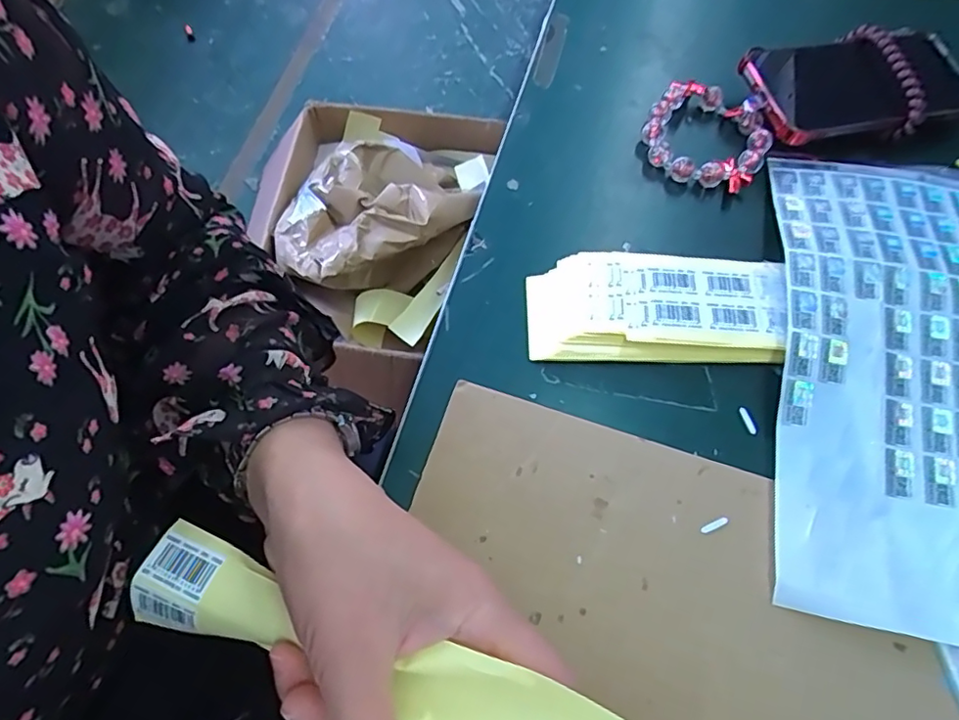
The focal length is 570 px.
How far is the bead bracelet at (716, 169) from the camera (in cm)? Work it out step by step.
Opposite edges: (640, 137), (773, 137)
Real size: about 9.0 cm
Apparent size = 773 - 640 = 133 px
Depth = focal length * real size / apparent size = 570 * 9.0 / 133 = 38.6 cm
